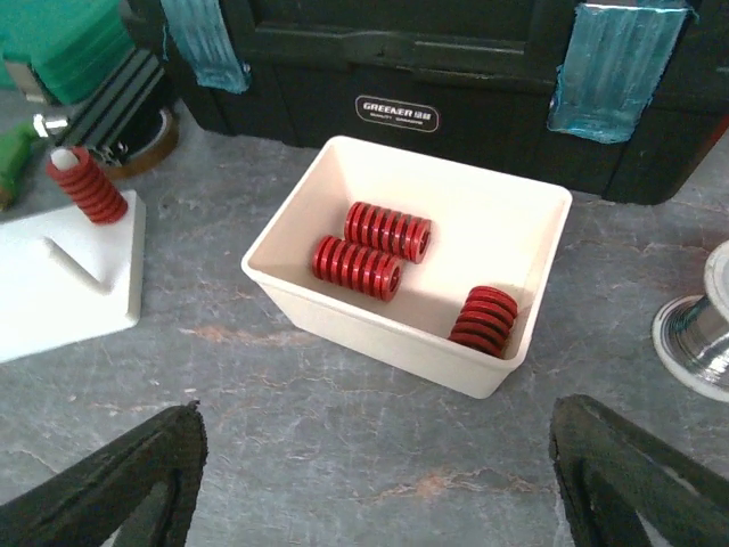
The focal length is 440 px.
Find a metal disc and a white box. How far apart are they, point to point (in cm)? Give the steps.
Metal disc: pixel (695, 331), depth ≈ 22.8 cm
White box: pixel (376, 333), depth ≈ 21.8 cm
Gap across the image ≈ 16.7 cm
Depth gap = 22.8 - 21.8 = 1.0 cm
Distance = sqrt(gap across the image^2 + depth gap^2) = sqrt(16.7^2 + 1.0^2) = 16.7 cm
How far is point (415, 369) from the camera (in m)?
0.245
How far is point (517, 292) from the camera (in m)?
0.275
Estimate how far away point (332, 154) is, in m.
0.272
